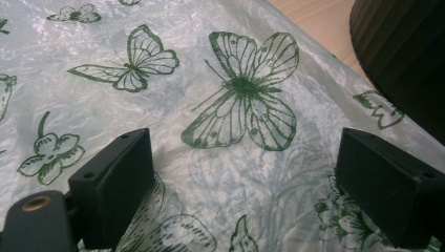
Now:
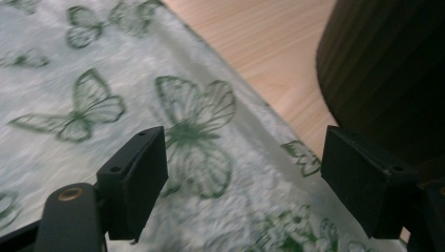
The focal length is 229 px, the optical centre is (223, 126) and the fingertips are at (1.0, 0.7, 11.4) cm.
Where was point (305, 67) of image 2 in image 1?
[339, 32]
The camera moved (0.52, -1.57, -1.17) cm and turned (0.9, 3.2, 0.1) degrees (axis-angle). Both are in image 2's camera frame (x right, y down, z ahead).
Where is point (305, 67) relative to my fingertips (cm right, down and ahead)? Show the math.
In image 1: (339, 32)
Lens distortion: small
With the camera's turn undone = (339, 32) rotated by (-0.9, -3.2, -0.1) degrees = (323, 38)
Shift in y = 38 - 67 = -29 px
Pixels from centre = 38 - 126 = -88 px
Depth = (focal length · move down - pixels from centre · move ahead) / shift = (229 · (-1.57) - (-88) · (-1.17)) / (-29) = (-359.53 - 102.96) / (-29) = -462.49 / (-29) = 15.9 cm
Right of the camera = (x - centre x) · depth / focal length = (305 - 223) · 15.9 / 229 = 5.7 cm
Down from the camera = (y - centre y) · depth / focal length = (67 - 126) · 15.9 / 229 = -4.1 cm
From the fingertips = (right, down, depth) - fingertips = (5.7, -4.1, 15.9) - (1.0, 0.7, 11.4) = (4.7, -4.8, 4.5) cm
Is that point where the fingertips would close? no
